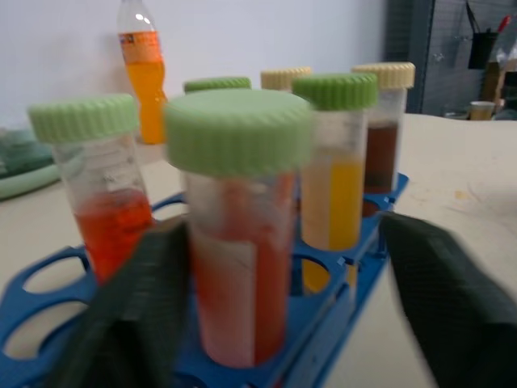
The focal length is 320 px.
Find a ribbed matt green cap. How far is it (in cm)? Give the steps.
Position in the image: (110, 115)
Edge pixels: (81, 100), (86, 140)
Apparent span = √((86 − 81)² + (140 − 100)²) = 40 px
True span ≈ 1.2 cm
Depth = focal length × true span ÷ apparent span = 320 × 1.2 ÷ 40 = 9.6 cm
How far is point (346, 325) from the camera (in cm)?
14.6
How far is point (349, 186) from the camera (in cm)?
13.3
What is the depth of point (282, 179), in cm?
7.3
